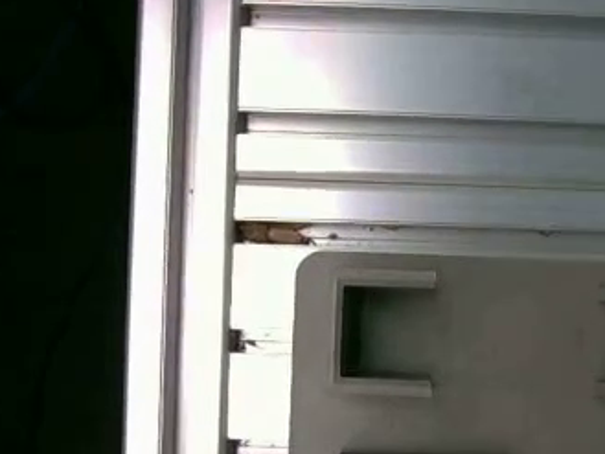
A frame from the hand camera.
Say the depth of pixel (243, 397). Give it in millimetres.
Roughly 265 millimetres from the viewpoint.
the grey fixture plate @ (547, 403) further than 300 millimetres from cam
No
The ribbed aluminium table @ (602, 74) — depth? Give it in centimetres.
It's about 26.5 centimetres away.
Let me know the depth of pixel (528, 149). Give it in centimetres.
Maybe 26.5 centimetres.
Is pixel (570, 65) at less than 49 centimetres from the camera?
Yes
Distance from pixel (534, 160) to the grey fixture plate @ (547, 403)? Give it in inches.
The distance is about 3.5 inches.
